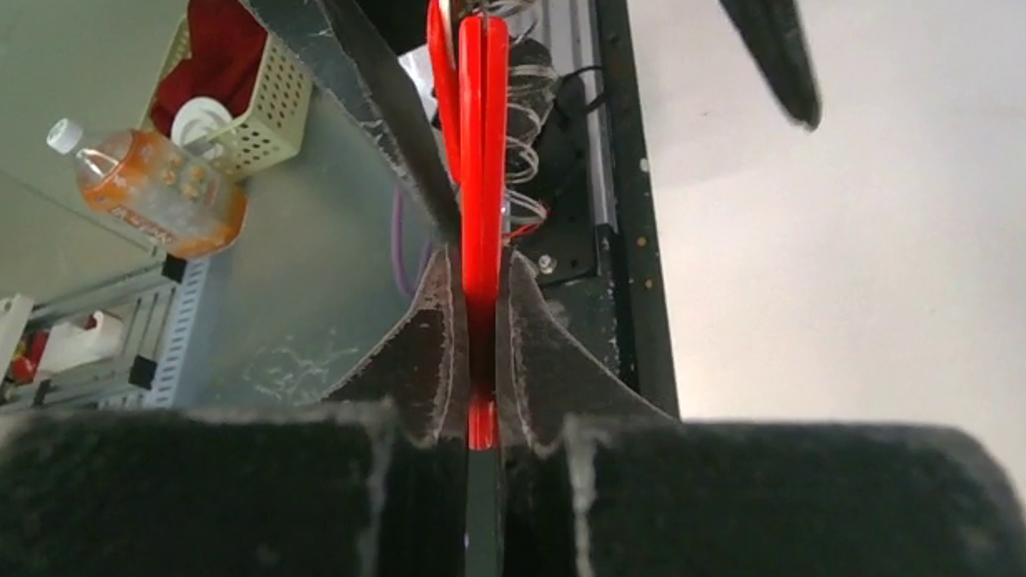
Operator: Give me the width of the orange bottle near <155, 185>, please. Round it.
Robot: Approximately 9 centimeters
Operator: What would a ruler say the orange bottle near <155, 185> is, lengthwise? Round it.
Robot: Approximately 20 centimeters
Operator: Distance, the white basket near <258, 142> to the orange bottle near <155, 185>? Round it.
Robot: Approximately 12 centimeters
